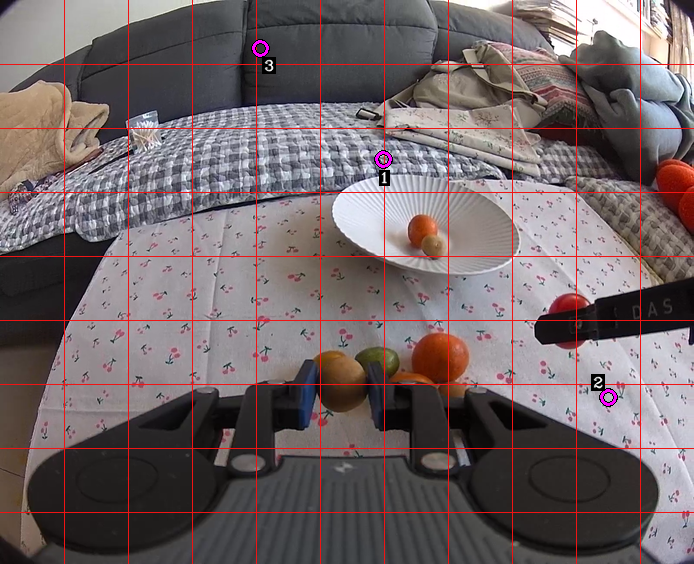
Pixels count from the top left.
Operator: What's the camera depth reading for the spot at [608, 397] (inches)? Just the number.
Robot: 8.2
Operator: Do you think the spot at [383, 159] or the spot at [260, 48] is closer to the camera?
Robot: spot at [383, 159]
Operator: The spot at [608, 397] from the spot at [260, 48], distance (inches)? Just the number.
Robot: 42.9
